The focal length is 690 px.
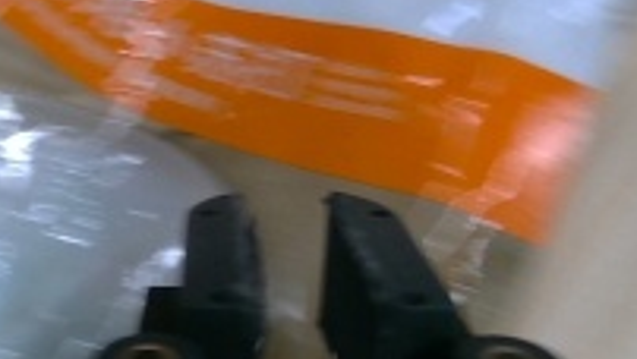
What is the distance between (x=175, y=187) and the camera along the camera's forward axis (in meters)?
0.128

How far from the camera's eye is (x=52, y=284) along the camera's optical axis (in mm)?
110

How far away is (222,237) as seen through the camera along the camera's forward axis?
9.2 cm

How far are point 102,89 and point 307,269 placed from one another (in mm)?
63

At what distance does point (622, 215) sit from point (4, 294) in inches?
5.93

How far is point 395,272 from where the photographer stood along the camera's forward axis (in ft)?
0.280

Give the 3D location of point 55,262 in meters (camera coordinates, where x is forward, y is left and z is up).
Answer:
(0.111, 0.045, -0.014)

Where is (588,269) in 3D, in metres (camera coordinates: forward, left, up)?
(0.178, -0.065, -0.022)

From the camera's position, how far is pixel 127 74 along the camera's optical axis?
0.511 feet

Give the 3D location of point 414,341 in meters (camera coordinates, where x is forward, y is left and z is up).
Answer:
(0.078, -0.010, -0.018)

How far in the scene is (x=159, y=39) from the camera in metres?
0.159

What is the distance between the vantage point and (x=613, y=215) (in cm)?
18.5

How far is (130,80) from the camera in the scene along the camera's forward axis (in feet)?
0.510

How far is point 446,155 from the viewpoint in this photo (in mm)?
142
